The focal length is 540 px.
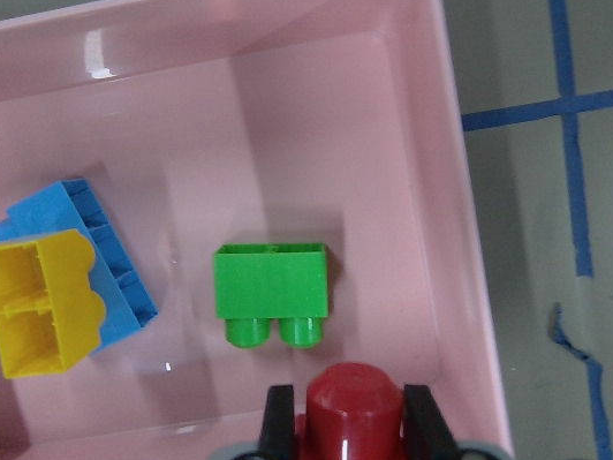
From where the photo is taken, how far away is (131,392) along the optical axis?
1.141 feet

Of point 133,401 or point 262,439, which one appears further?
point 133,401

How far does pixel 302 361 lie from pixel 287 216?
93 mm

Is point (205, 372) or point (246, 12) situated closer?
point (246, 12)

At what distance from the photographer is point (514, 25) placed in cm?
31.0

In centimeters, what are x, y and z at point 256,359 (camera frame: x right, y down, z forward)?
(-3.2, 8.2, 34.2)

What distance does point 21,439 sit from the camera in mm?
355

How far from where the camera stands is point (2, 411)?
35.3cm

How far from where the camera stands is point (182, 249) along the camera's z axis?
1.094 feet

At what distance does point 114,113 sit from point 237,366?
0.174 meters

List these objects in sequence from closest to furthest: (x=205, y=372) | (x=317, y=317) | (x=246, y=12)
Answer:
(x=246, y=12) < (x=317, y=317) < (x=205, y=372)

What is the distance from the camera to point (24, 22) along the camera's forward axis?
0.727 ft

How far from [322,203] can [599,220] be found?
0.169 meters

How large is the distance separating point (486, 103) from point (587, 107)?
59 millimetres

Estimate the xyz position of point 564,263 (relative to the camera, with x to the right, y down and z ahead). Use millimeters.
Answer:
(158, 20, 328)

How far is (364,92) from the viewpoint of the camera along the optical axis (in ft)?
1.036

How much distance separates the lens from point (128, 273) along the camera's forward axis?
32.1 centimetres

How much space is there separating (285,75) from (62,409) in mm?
257

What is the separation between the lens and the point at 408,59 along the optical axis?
28.0 cm

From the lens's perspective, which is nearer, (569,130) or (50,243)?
(50,243)

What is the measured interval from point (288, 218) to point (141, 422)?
0.165 meters

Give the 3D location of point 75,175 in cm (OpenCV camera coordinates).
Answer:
(-14.1, -3.3, 32.9)

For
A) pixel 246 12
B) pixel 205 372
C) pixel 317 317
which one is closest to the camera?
pixel 246 12
